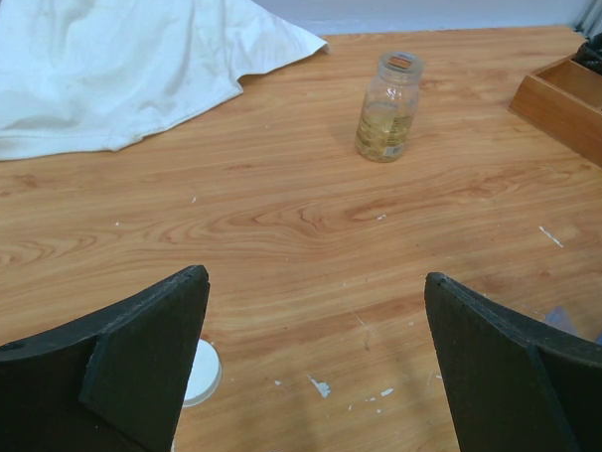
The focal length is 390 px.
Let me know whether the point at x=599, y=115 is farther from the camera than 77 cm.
No.
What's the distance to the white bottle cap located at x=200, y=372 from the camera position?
23.6 cm.
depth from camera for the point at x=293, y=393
24.2 cm.
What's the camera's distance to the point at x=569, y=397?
6.1 cm.
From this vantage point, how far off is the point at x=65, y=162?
36.3 cm.
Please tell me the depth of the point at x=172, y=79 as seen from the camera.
41.9 cm.
